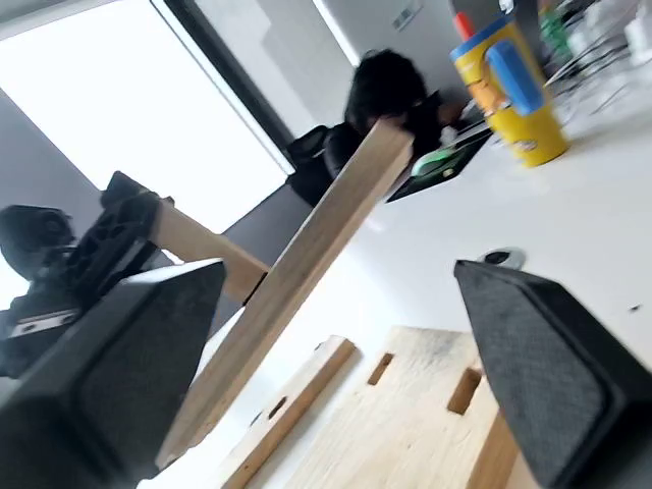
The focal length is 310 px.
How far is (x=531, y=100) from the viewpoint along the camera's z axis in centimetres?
38.7

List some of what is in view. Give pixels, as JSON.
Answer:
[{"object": "slanted leg", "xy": [305, 265]}]

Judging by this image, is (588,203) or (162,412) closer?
(162,412)

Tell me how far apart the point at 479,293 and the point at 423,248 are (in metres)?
0.413

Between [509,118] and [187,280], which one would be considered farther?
[509,118]

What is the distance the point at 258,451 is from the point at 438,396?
20.3 cm

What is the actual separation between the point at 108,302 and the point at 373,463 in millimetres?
202

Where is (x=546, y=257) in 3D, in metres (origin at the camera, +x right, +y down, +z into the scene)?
(0.204, -0.002, 0.293)

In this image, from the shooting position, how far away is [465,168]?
0.680 metres

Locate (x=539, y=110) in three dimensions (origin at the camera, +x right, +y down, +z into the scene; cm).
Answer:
(29.2, -20.9, 43.3)

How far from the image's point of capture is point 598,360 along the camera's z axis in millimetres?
52

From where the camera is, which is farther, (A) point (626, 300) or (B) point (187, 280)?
(A) point (626, 300)

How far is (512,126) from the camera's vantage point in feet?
1.504

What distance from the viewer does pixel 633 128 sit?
38.1cm

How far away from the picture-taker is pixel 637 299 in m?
0.205

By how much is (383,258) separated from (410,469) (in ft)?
1.295

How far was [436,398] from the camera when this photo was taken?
0.695 ft

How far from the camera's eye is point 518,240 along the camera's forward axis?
0.343 metres
